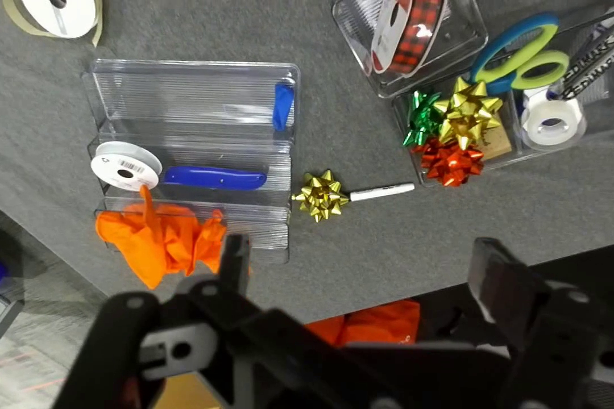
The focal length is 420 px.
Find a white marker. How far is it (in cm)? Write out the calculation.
Pixel: (381, 192)
Edges: (350, 197), (414, 186)
Size in pixels = sqrt((414 - 350)^2 + (197 - 186)^2) = 65 px
Real size ≈ 8.8 cm
Depth = focal length * real size / size in pixels = 420 * 8.8 / 65 = 56.9 cm
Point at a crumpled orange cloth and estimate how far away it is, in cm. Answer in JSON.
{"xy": [167, 245], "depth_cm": 50.4}
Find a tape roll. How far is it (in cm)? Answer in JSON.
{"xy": [547, 136], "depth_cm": 44.5}
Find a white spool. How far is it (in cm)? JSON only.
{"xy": [118, 171], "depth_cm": 51.8}
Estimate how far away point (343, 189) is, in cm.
59.1
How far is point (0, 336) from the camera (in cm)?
210.9
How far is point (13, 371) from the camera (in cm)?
270.9
